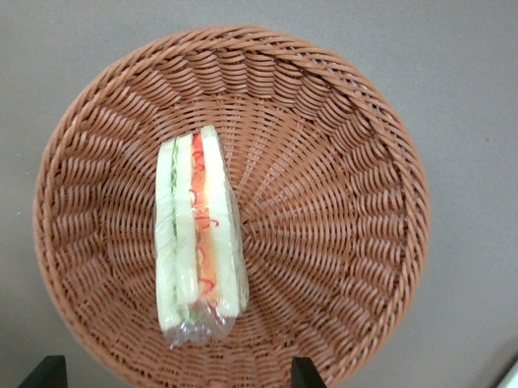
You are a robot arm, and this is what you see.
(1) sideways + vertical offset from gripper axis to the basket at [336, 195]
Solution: right by 11.5 cm, up by 6.4 cm
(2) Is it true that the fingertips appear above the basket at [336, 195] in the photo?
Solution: no
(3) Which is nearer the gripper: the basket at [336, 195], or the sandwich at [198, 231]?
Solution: sandwich
